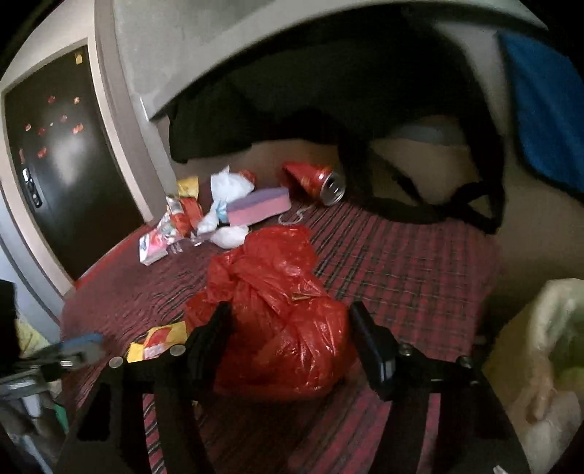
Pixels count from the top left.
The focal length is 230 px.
Prompt: distance from the sponge seen at 261,209 to pixel 115,204? Reply in plain English.
Response: About 83.7 in.

Prompt: Please report the distance between the lens and the sponge seen at 261,209. Reply in plain English.
Response: I'd estimate 12.3 in.

Prompt: Work out how far pixel 319,162 is from the camera's viewpoint. Reply in plain English.
Response: Roughly 13.5 in.

Prompt: Camera distance of the can seen at 321,180? Reply in plain English.
Response: It's about 11.5 in away.

Prompt: Answer this for the image: pixel 123,99 closer to the camera than pixel 104,265? Reply YES or NO.
Response: NO

Prompt: Estimate the distance between the camera and pixel 115,204. Reply in plain English.
Response: I'd estimate 64.5 in.

Prompt: From this vantage point, how far off is pixel 339,62? Reply in plain English.
Response: Roughly 7.7 in from the viewpoint.

Prompt: Answer this for the image: pixel 475,256 closer to the camera than pixel 247,290? Reply YES or NO.
Response: NO

